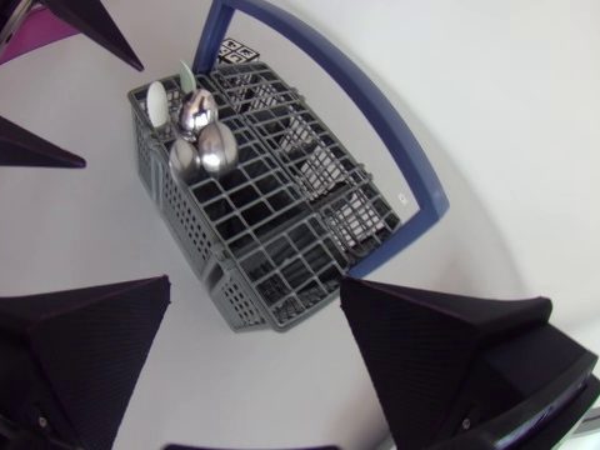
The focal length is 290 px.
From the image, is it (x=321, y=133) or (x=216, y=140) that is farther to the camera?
(x=321, y=133)

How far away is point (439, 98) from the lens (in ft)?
1.85

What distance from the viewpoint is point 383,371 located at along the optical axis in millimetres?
77

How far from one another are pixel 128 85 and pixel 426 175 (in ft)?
1.31

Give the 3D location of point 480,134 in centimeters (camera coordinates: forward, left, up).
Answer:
(53.3, -42.2, 19.6)

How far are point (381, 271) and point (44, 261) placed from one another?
400 mm

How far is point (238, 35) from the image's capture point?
0.47m

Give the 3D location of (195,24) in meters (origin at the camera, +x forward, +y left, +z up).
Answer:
(0.441, 0.197, 0.407)

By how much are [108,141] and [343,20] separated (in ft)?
2.17

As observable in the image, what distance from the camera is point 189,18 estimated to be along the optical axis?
1.454 feet

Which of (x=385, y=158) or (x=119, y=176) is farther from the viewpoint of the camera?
(x=385, y=158)

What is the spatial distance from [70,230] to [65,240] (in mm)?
12

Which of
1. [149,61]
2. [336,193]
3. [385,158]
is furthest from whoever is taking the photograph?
[385,158]

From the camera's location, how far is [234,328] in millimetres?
248

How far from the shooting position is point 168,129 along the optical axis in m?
0.18

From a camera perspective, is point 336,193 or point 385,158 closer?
point 336,193

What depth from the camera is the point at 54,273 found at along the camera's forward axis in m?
0.20

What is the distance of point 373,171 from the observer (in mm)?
445

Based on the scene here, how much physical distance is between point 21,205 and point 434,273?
0.57 meters

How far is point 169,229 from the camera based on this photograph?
0.865 feet

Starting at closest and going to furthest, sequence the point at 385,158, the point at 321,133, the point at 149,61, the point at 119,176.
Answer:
the point at 321,133 < the point at 119,176 < the point at 149,61 < the point at 385,158

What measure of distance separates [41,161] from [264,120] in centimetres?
17.7

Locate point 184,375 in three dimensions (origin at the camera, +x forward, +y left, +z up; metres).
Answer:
(0.221, 0.101, -0.142)
